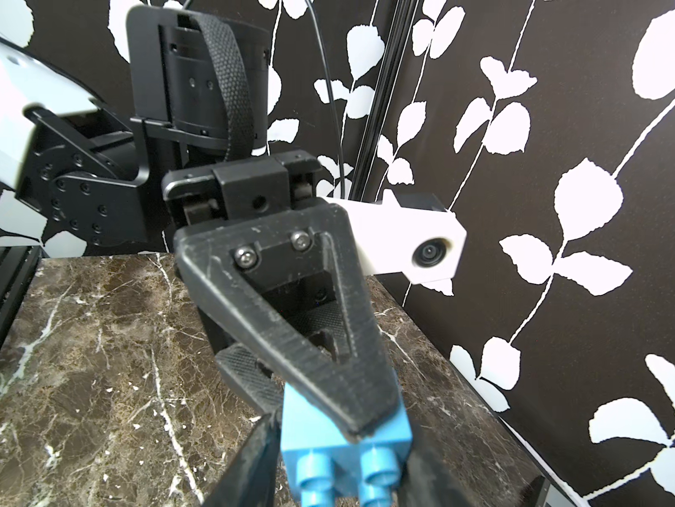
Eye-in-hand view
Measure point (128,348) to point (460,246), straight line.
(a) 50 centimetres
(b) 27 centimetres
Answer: a
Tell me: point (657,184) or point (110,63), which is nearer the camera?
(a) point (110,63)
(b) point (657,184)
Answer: b
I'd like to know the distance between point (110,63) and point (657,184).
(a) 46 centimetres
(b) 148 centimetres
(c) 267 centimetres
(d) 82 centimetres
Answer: d
